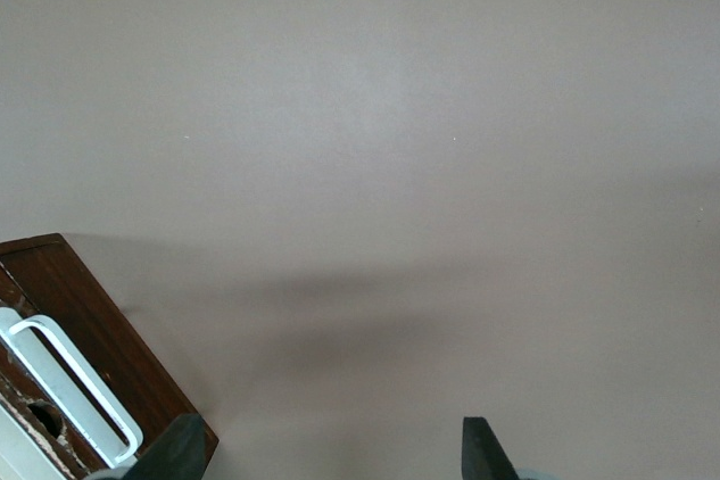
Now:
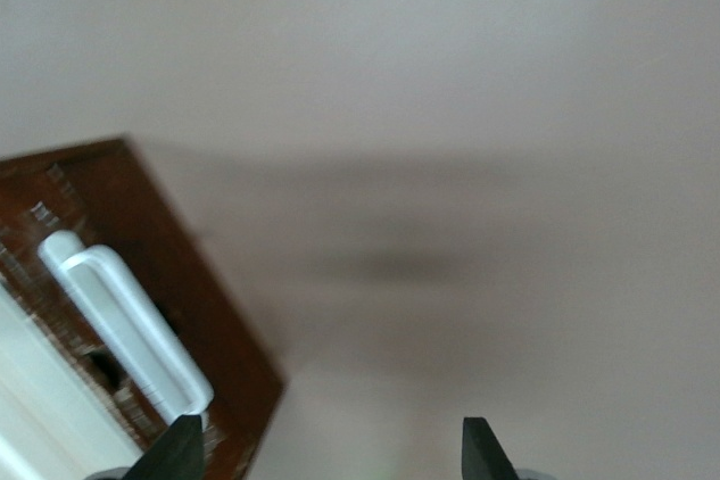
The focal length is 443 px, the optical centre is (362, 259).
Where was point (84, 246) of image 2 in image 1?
[25, 318]
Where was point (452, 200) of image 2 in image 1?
[335, 255]
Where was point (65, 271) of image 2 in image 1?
[11, 335]
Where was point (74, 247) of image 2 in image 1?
[17, 319]
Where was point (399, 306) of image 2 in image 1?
[308, 350]
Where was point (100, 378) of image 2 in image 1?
[38, 426]
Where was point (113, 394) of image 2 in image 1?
[50, 439]
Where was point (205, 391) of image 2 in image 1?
[138, 439]
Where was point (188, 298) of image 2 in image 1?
[118, 364]
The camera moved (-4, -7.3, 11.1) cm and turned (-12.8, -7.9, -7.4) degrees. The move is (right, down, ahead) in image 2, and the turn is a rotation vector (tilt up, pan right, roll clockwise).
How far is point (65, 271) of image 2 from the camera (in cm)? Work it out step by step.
Match in image 1: (11, 335)
Lens distortion: small
With the camera's turn undone = (11, 335) rotated by (12.8, 7.9, 7.4) degrees = (102, 195)
Disparity in y = 195 − 271 = -76 px
Pixels from centre = 195 − 259 = -64 px
Depth = (focal length × move down − pixels from centre × move ahead) / disparity = (443 × (-7.3) − (-64) × 11.1) / (-76) = (-3233.9 − (-710.4)) / (-76) = -2523.5 / (-76) = 33.2 cm
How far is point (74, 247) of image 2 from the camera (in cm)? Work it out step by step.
Match in image 1: (17, 319)
Lens distortion: small
With the camera's turn undone = (17, 319) rotated by (12.8, 7.9, 7.4) degrees = (106, 181)
Disparity in y = 181 − 247 = -66 px
Pixels from centre = 181 − 259 = -78 px
Depth = (focal length × move down − pixels from centre × move ahead) / disparity = (443 × (-7.3) − (-78) × 11.1) / (-66) = (-3233.9 − (-865.8)) / (-66) = -2368.1 / (-66) = 35.9 cm
